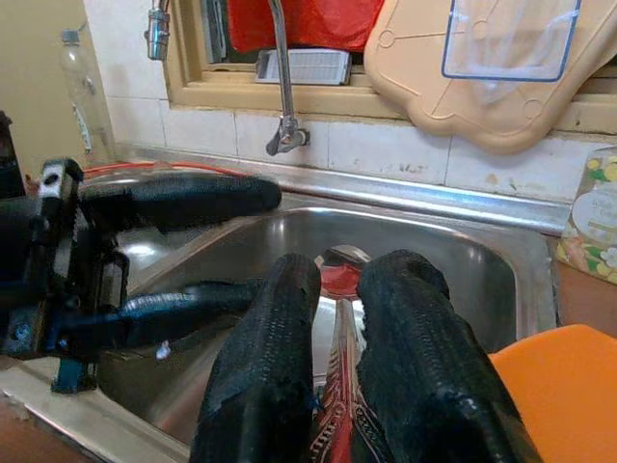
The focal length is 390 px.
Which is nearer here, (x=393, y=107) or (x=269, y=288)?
(x=269, y=288)

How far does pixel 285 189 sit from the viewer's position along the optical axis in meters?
0.636

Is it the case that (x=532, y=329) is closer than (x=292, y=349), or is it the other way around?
(x=292, y=349)

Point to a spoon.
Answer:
(338, 361)

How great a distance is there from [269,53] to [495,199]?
1.425ft

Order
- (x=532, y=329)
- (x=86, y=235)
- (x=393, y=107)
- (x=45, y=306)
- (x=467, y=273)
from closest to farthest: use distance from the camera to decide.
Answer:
1. (x=45, y=306)
2. (x=86, y=235)
3. (x=532, y=329)
4. (x=467, y=273)
5. (x=393, y=107)

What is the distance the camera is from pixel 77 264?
153 millimetres

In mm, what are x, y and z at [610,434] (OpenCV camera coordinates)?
(149, 102, 191)

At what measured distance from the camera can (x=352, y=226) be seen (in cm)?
54.2

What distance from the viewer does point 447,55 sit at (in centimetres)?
44.5

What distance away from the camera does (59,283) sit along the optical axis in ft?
0.456

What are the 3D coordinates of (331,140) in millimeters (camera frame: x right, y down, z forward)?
(38, -138, 618)

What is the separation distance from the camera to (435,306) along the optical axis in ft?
0.238

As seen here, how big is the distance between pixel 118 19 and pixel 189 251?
0.562 metres

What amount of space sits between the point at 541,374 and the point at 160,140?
2.576 feet

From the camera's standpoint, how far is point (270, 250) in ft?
1.834

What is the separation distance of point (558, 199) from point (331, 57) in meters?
0.381

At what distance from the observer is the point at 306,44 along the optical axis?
2.068 ft
